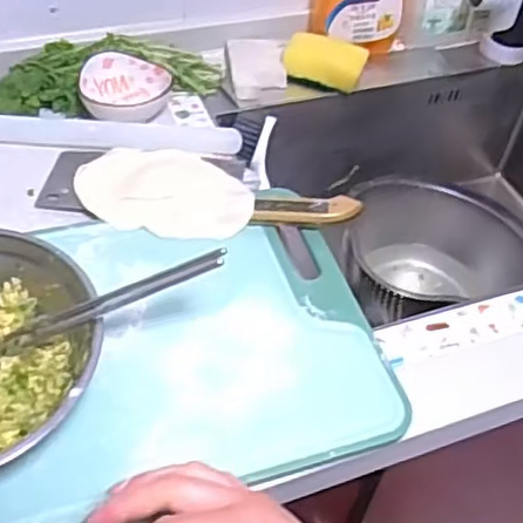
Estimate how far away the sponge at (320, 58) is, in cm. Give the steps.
Endpoints: (283, 49), (362, 72)
Physical size ≈ 9.1 cm
Size in the image = sqrt((362 - 283)^2 + (72 - 49)^2) = 82 px
Focal length ≈ 710 px
Depth = focal length * physical size / size in the image = 710 * 9.1 / 82 = 78.8 cm
